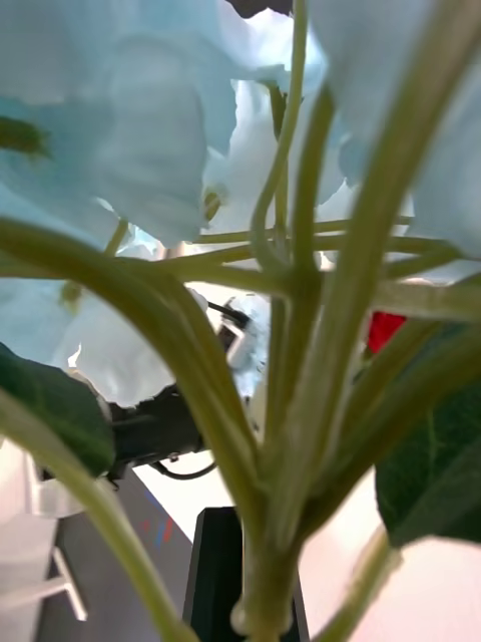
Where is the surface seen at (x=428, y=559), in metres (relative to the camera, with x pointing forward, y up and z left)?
(0.352, -0.214, -0.174)

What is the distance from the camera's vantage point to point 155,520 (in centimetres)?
202.9

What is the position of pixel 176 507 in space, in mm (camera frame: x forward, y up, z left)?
(637, -300, 95)

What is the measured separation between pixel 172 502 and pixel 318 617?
29.1 cm

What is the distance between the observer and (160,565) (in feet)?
6.450

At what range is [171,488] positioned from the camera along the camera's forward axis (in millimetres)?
651

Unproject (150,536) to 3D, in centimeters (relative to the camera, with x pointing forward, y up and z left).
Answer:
(206.1, -112.7, 44.5)

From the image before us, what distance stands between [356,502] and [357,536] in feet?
0.112

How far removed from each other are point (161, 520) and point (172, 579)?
0.878 feet

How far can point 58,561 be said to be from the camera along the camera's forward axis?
9.282ft

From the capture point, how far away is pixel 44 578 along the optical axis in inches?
111.51

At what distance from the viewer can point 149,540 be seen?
6.781 feet

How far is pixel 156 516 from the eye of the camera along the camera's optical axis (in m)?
2.023

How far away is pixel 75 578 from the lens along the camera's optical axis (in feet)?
8.805

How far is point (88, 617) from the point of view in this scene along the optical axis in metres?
2.495
